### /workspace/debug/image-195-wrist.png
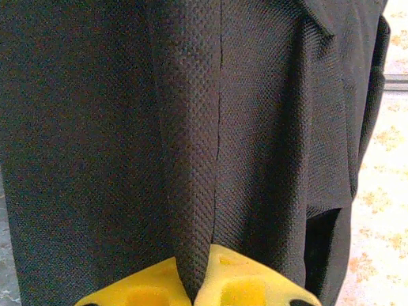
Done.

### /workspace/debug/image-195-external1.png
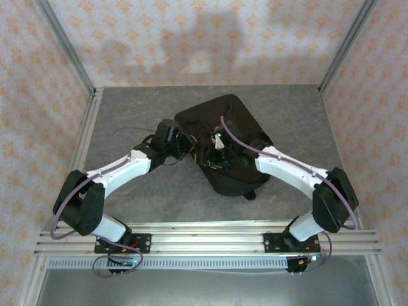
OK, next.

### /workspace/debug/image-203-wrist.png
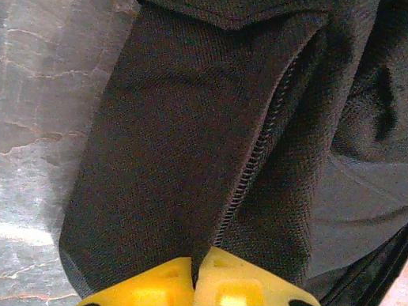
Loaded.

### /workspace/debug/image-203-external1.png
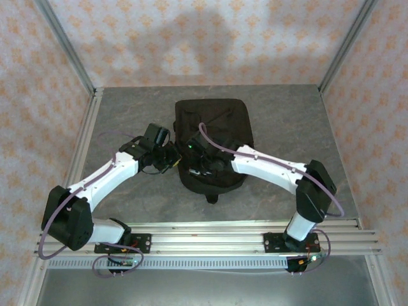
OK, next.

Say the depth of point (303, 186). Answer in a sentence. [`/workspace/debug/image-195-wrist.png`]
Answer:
Point (303, 186) sits 13.3 centimetres from the camera.
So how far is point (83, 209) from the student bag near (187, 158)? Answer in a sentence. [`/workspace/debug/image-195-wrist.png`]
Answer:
Measured point to point, point (83, 209) and the student bag near (187, 158) are 7.5 centimetres apart.
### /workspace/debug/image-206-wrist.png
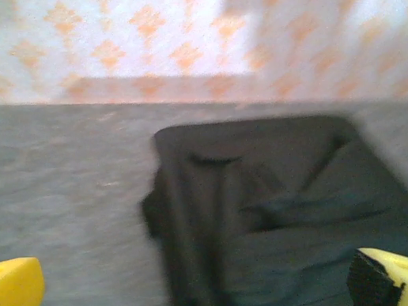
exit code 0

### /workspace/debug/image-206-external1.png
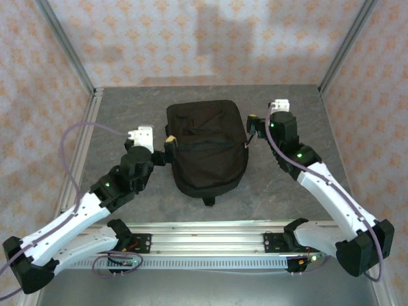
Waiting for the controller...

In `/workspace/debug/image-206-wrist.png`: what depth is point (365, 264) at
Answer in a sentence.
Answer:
Point (365, 264) is at a depth of 8.8 centimetres.
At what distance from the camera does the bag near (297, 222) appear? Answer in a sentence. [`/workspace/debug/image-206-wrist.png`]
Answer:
The camera sees the bag near (297, 222) at a depth of 29.7 centimetres.
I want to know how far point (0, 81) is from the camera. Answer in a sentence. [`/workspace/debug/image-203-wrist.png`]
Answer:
The image puts point (0, 81) at a depth of 14.3 centimetres.
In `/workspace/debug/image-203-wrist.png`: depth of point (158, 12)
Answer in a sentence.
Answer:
The image puts point (158, 12) at a depth of 14.4 centimetres.
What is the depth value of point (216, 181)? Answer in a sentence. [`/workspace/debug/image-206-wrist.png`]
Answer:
Relative to the camera, point (216, 181) sits at a depth of 32.7 centimetres.
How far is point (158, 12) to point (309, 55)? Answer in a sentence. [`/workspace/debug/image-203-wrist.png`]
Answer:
In the real scene, point (158, 12) and point (309, 55) are separated by 7.7 centimetres, point to point.
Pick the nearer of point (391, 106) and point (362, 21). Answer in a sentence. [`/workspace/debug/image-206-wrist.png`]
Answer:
Depth-wise, of point (391, 106) and point (362, 21), the nearer is point (362, 21).
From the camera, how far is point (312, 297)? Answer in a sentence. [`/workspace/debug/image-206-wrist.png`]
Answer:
The distance between the lens and point (312, 297) is 26.2 centimetres.
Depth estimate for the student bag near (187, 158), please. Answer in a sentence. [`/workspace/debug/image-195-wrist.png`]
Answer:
Along the camera's viewing axis, the student bag near (187, 158) is 6.8 centimetres out.
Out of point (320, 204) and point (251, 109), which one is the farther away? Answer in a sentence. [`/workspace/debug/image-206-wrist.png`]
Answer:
Checking point (320, 204) against point (251, 109), the farther from the camera turns out to be point (251, 109).
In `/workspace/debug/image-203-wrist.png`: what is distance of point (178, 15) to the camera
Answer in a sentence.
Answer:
From the look of it, point (178, 15) is 13.7 centimetres from the camera.
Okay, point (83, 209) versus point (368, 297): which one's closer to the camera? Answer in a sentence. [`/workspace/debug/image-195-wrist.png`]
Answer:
In the depth comparison of point (83, 209) and point (368, 297), the closer one is point (83, 209).
